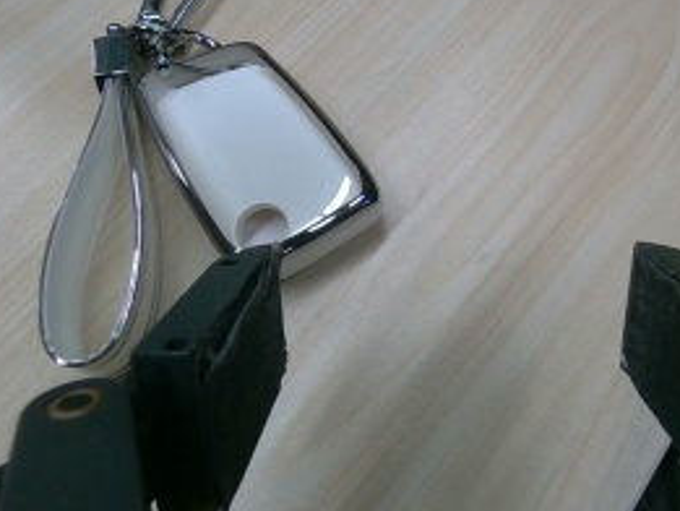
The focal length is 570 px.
**Question:** Can you tell how far point (x=407, y=147) is from the camera in centimeters? Format: JSON
**Answer:** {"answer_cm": 15.4}

**Question:** What is the depth value of point (x=621, y=501) in centimeters? Format: JSON
**Answer:** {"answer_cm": 11.7}

**Question:** Is point (x=530, y=32) located more distant from the camera compared to point (x=204, y=488)? Format: JSON
**Answer:** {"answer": true}

**Question:** Given 4 centimeters, is point (x=230, y=501) nearer the camera than that? Format: JSON
**Answer:** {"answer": false}

**Question:** how much deeper in the frame is point (x=530, y=40) than point (x=626, y=452)
Use centimeters. Format: JSON
**Answer:** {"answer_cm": 4.3}

**Question:** Not the pixel distance, the real one: how far is point (x=204, y=488) from point (x=230, y=501) in centimeters? Format: JSON
**Answer:** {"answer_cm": 0.5}

**Question:** Please determine how far apart point (x=530, y=40) and point (x=626, y=452) are. Use centimeters. Format: JSON
**Answer:** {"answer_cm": 11.7}

